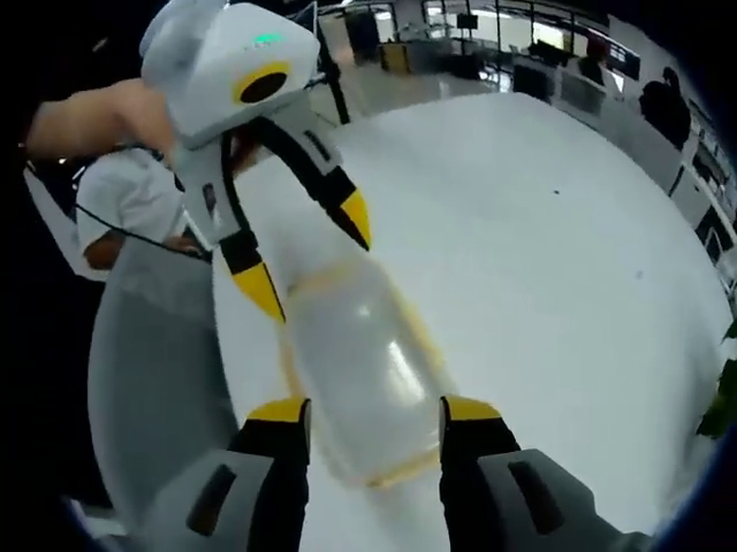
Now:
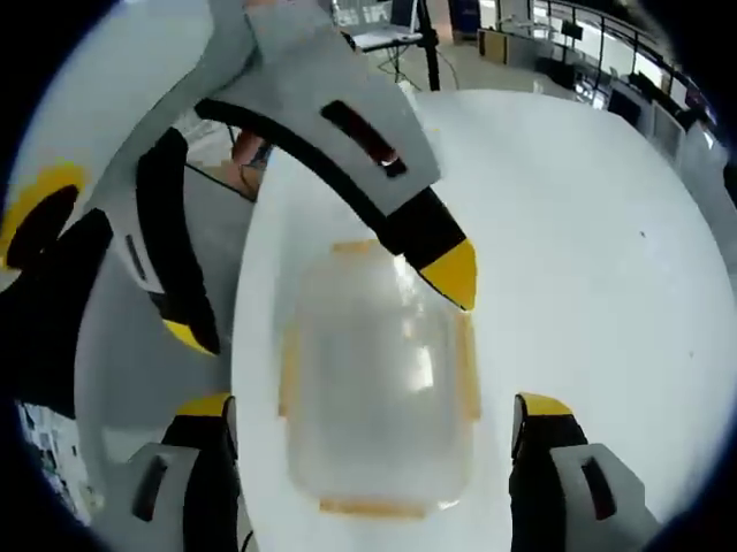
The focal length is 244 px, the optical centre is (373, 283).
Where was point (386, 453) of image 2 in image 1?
[391, 440]
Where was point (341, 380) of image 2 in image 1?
[333, 392]
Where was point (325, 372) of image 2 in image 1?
[317, 390]
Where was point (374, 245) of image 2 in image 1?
[326, 276]
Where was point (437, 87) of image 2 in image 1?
[347, 120]
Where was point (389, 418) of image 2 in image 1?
[382, 409]
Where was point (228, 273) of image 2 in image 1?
[207, 334]
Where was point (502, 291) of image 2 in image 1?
[441, 281]
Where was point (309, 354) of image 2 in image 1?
[299, 380]
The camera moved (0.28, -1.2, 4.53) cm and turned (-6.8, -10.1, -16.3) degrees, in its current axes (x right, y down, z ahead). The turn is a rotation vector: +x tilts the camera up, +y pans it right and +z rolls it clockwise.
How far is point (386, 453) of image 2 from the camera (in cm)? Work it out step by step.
In image 1: (391, 440)
Lens distortion: too large to triangulate
Depth by eye: about 16.8 cm
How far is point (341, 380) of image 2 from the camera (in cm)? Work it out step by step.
In image 1: (333, 392)
Lens distortion: too large to triangulate
Depth by eye: about 20.5 cm
